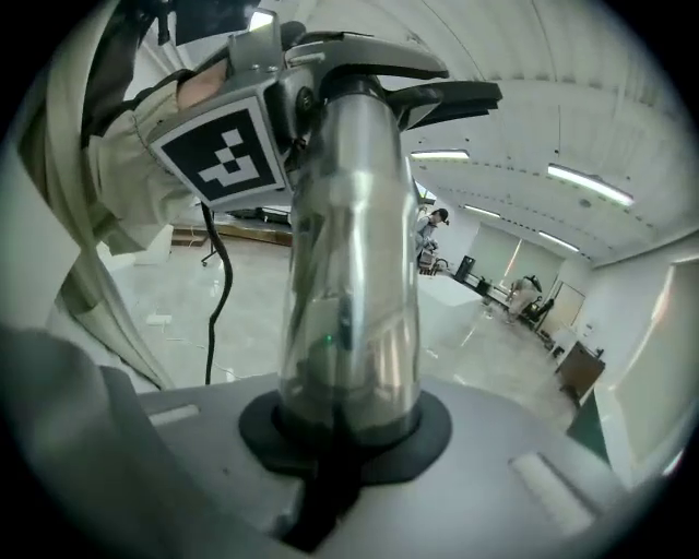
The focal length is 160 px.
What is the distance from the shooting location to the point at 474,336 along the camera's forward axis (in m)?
2.059

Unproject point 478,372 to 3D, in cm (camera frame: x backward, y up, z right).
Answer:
(-136.2, -100.6, 137.0)

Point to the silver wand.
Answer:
(351, 274)

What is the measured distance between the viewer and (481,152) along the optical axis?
191.1cm

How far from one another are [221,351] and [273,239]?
2667 millimetres

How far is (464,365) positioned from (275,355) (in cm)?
182.6

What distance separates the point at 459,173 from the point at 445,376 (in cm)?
418.1

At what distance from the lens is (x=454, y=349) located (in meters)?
1.657

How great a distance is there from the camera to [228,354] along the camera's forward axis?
2.909 feet

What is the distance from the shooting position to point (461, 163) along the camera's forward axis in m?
2.592

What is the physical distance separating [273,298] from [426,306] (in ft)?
5.011

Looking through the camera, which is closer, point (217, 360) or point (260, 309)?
point (217, 360)

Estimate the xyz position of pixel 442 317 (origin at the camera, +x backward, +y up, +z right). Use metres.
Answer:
(-1.390, -0.352, 0.848)

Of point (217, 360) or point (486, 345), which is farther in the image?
point (486, 345)

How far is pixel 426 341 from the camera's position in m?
1.490

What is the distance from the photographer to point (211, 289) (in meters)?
1.325

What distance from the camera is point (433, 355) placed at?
1.485 meters

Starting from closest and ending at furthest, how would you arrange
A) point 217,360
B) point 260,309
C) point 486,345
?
1. point 217,360
2. point 260,309
3. point 486,345
